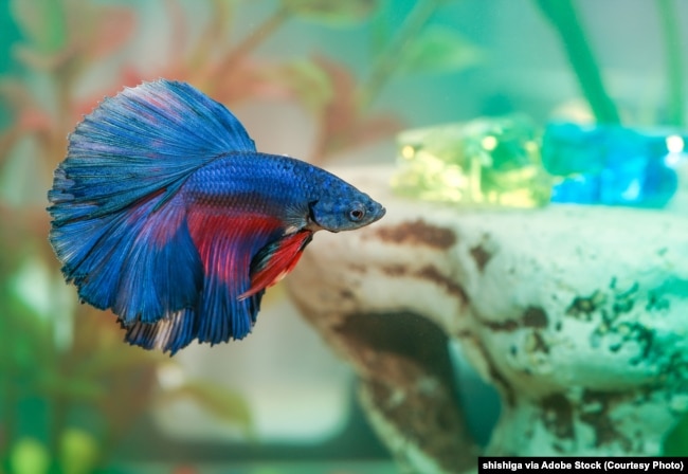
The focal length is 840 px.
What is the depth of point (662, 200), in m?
0.175
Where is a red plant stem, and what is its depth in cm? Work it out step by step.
Pixel: (252, 41)
Edges: (209, 91), (287, 8)
Size in the image = √((287 − 209)² + (91 − 8)²) = 114 px
True size ≈ 2.8 cm
Distance = focal length × true size ÷ size in the image = 840 × 2.8 ÷ 114 = 20.6 cm
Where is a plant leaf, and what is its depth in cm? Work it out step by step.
Pixel: (216, 402)
Edges: (168, 389), (251, 417)
Size in the image = √((251 − 168)² + (417 − 389)²) = 88 px
True size ≈ 2.3 cm
Distance = focal length × true size ÷ size in the image = 840 × 2.3 ÷ 88 = 22.0 cm
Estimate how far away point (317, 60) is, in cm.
21.3
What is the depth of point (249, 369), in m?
0.225
